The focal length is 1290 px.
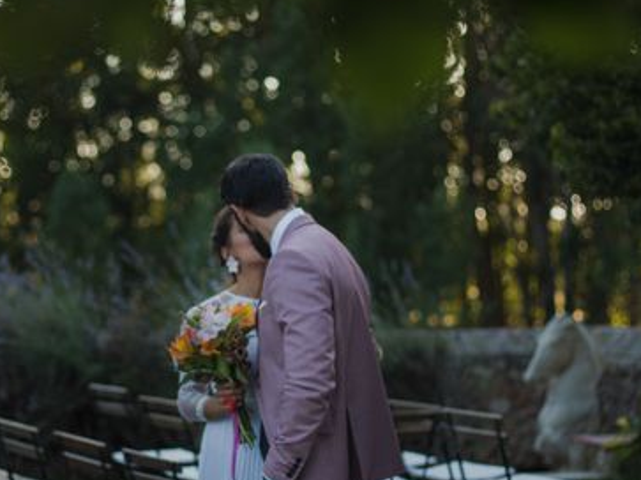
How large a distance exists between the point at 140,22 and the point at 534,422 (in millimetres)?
10107

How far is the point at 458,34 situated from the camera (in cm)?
136

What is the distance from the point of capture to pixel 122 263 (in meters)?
20.6

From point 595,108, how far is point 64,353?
4372mm

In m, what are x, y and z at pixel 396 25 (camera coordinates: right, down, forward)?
(0.08, -0.22, 1.36)

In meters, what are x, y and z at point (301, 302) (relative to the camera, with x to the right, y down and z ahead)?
(-0.05, 0.17, 3.57)

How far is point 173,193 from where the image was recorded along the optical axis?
20125 millimetres

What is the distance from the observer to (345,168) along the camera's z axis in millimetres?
18230

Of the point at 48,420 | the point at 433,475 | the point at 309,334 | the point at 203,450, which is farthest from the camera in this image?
the point at 48,420

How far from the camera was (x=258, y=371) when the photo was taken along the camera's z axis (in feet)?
12.9

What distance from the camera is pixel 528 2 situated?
1289 mm

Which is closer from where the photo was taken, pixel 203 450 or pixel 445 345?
pixel 203 450

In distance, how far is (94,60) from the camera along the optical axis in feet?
5.04

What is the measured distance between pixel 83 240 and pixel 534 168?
712cm

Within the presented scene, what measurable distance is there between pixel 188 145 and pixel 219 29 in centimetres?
1858

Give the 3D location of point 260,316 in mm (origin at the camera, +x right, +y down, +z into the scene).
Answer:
(-176, 225, 3771)

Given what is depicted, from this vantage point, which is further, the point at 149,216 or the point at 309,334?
the point at 149,216

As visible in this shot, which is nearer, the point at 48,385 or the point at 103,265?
the point at 48,385

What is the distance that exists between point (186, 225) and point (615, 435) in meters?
7.61

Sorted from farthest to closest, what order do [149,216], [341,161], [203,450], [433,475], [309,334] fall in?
[149,216], [341,161], [433,475], [203,450], [309,334]

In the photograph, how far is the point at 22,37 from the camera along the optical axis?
4.59 feet

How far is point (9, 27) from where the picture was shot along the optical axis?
4.55 ft

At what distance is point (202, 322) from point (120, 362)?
6.11 meters
